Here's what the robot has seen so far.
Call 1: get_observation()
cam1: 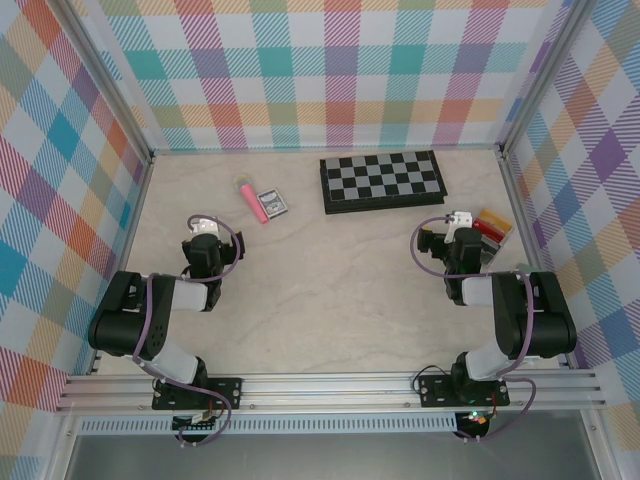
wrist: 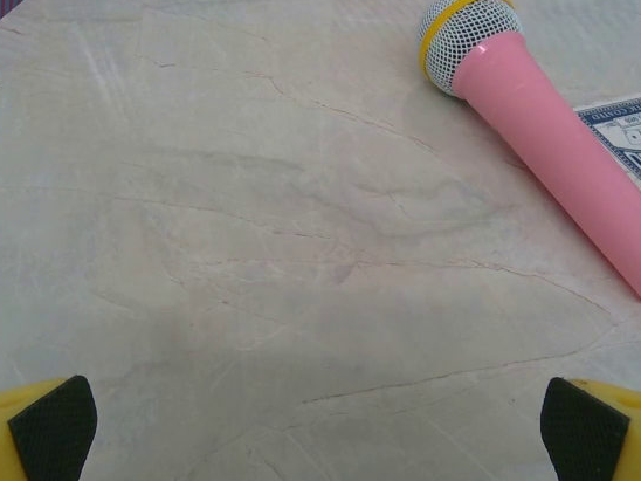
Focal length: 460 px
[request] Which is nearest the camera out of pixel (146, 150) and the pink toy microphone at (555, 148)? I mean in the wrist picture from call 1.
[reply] pink toy microphone at (555, 148)
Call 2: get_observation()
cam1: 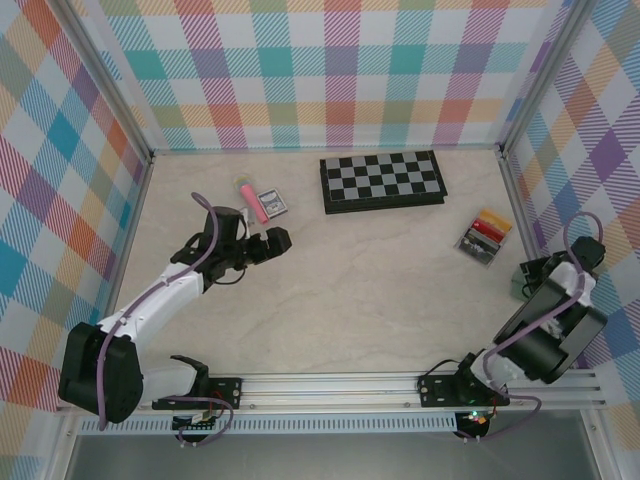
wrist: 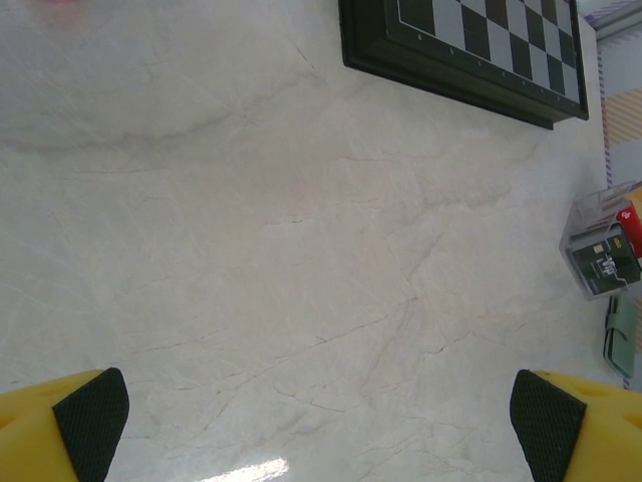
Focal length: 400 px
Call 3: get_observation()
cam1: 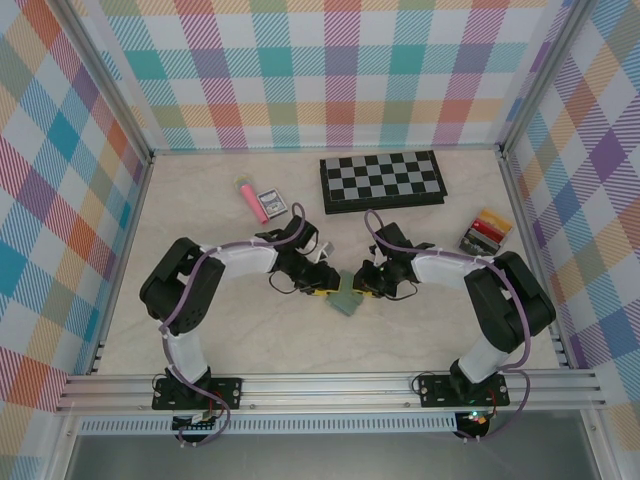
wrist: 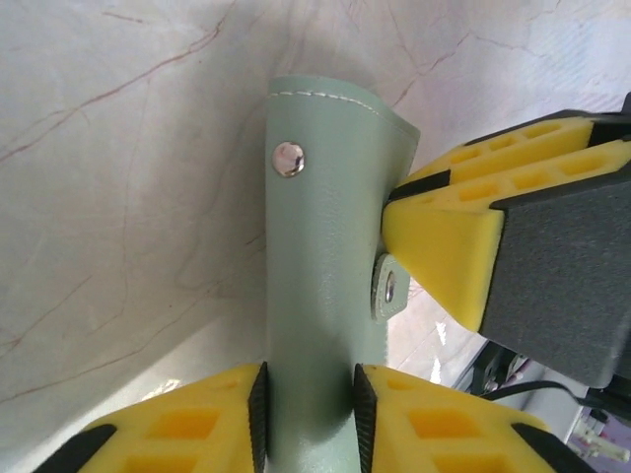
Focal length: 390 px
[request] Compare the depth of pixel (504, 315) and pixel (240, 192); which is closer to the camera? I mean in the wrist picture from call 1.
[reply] pixel (504, 315)
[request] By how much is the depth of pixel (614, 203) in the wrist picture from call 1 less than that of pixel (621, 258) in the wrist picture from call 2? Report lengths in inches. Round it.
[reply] 12
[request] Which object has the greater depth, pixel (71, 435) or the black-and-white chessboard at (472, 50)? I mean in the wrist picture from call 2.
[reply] black-and-white chessboard at (472, 50)
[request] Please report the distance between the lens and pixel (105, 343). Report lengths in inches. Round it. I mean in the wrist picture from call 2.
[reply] 7
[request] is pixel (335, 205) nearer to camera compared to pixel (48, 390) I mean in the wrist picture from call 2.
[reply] Nope
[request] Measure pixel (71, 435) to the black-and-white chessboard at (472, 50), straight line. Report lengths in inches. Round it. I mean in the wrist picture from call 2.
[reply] 14
